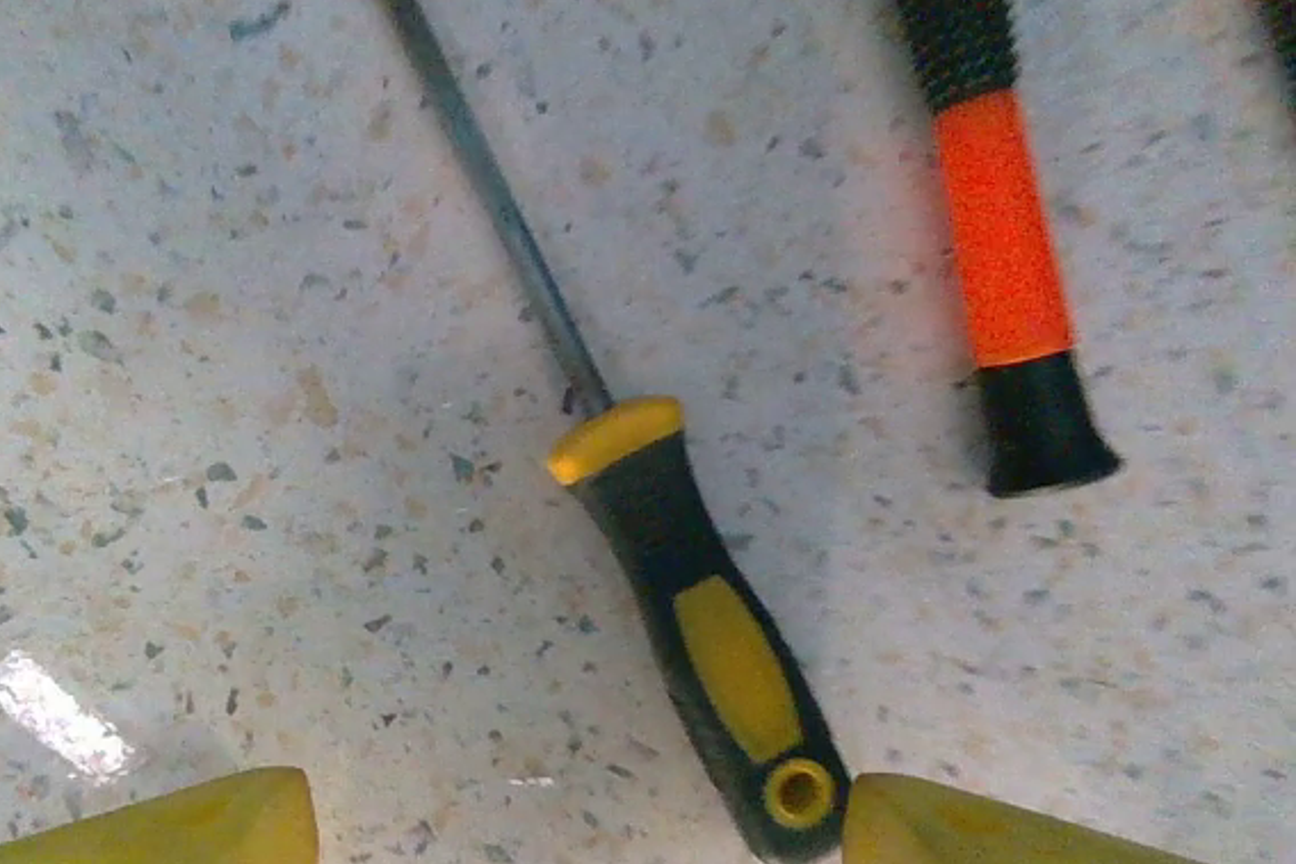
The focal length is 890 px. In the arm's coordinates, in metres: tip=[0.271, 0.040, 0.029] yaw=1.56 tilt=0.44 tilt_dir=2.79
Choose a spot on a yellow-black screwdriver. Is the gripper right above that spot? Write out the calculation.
Yellow-black screwdriver: at (715, 632)
Spot straight below the gripper: (551, 745)
Offset right in the image: about 0.019 m
Offset up in the image: about 0.017 m
Image right, in the arm's axes = (cos(yaw), sin(yaw)) = (cos(1.56), sin(1.56)) = (0.011, 1.000)
Image up, in the arm's axes = (-sin(yaw), cos(yaw)) = (-1.000, 0.011)
Move = offset right * image right + offset up * image up = 0.019 * (0.011, 1.000) + 0.017 * (-1.000, 0.011) = (-0.017, 0.019) m
Target = tip + move = (0.271, 0.040) + (-0.017, 0.019) = (0.254, 0.059) m
Distance to move = sqrt((-0.017)^2 + 0.019^2) = 0.025 m
Lined up (within 0.02 m)? 0.025 >= 0.02, so no
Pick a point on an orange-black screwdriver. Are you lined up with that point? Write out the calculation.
Orange-black screwdriver: at (1000, 222)
Spot straight below the gripper: (551, 745)
Offset right in the image: about 0.052 m
Offset up in the image: about 0.066 m
Image right, in the arm's axes = (cos(yaw), sin(yaw)) = (cos(1.56), sin(1.56)) = (0.011, 1.000)
Image up, in the arm's axes = (-sin(yaw), cos(yaw)) = (-1.000, 0.011)
Move = offset right * image right + offset up * image up = 0.052 * (0.011, 1.000) + 0.066 * (-1.000, 0.011) = (-0.065, 0.053) m
Target = tip + move = (0.271, 0.040) + (-0.065, 0.053) = (0.206, 0.093) m
Distance to move = sqrt((-0.065)^2 + 0.053^2) = 0.084 m
Lined up (within 0.02 m)? 0.084 >= 0.02, so no
